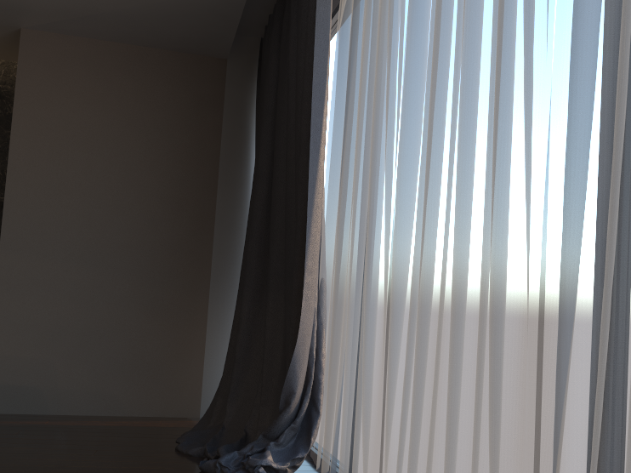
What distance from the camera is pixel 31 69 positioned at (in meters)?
5.09

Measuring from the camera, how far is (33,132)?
506 cm

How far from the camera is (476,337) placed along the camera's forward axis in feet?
6.70

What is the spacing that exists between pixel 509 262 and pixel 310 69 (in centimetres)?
198

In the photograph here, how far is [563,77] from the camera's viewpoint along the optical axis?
1.68 meters

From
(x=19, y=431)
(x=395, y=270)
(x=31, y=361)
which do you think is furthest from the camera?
(x=31, y=361)

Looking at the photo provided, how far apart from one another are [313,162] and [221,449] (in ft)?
4.81

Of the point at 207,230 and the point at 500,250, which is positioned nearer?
the point at 500,250

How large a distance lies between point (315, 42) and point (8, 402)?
3.12 meters

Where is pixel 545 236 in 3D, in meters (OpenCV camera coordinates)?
(0.53, 0.00, 1.68)

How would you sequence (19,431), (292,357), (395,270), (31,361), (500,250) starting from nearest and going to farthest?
1. (500,250)
2. (395,270)
3. (292,357)
4. (19,431)
5. (31,361)

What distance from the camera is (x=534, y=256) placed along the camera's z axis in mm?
1733

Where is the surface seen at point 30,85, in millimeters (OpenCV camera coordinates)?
(-1860, -986, 5081)

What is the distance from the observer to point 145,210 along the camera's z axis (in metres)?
5.17

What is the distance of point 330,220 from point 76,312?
2.21 metres

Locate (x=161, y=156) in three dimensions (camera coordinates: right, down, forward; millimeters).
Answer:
(-1048, -547, 5220)

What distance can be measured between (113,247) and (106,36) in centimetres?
140

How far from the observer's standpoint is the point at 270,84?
4452mm

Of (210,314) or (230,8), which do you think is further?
(210,314)

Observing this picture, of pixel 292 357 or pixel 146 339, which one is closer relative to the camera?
pixel 292 357

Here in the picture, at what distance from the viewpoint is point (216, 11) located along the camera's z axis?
14.8ft

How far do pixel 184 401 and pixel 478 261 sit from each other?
349 centimetres

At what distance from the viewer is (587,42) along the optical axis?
1.53 metres
